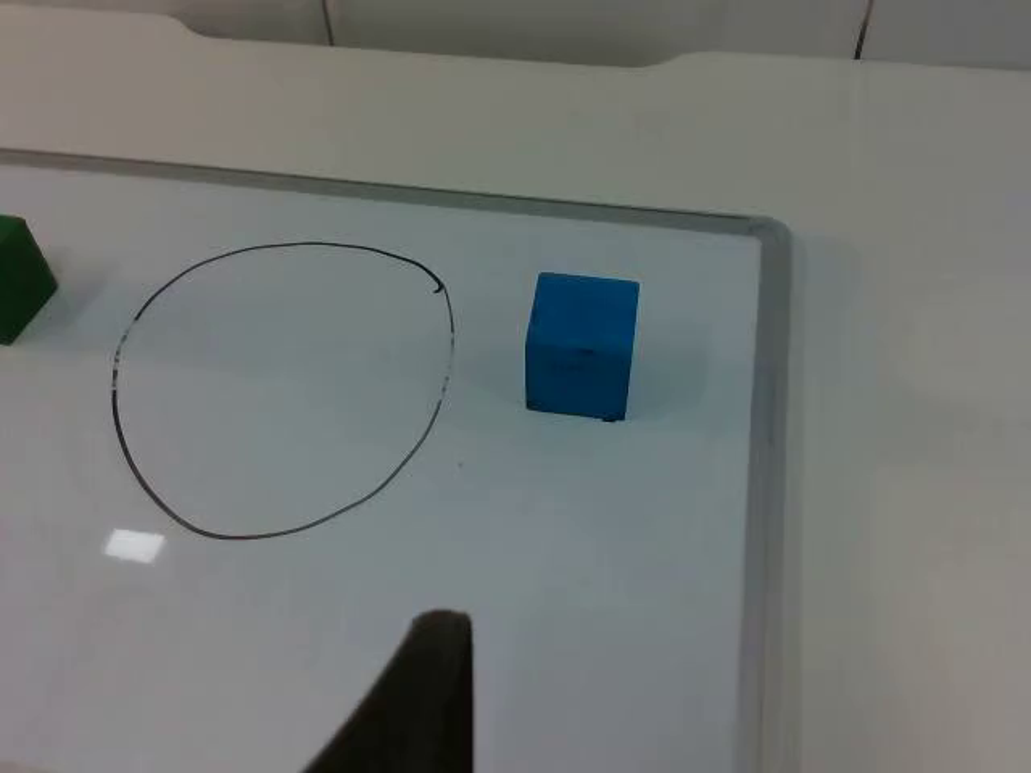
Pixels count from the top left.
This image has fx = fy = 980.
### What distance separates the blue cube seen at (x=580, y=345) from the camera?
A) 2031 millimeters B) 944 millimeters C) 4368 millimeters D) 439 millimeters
D) 439 millimeters

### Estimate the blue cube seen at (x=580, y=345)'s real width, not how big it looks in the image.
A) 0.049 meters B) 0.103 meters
A) 0.049 meters

